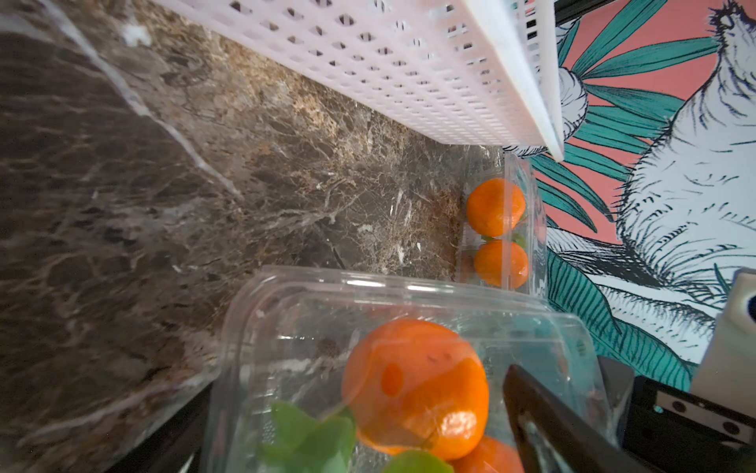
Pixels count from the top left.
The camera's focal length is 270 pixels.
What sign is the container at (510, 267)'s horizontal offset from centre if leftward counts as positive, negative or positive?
negative
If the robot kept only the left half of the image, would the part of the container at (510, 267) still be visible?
no
